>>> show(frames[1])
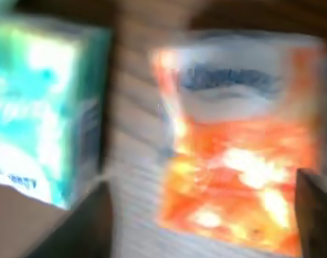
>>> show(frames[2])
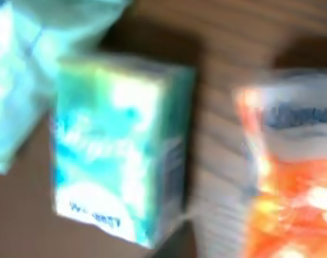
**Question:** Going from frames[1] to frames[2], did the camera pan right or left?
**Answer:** left

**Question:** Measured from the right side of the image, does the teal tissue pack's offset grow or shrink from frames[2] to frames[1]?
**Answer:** grow

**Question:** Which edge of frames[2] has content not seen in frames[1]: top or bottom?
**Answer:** top

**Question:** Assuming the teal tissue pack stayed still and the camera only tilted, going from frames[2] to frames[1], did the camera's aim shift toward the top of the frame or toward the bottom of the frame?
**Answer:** toward the bottom of the frame

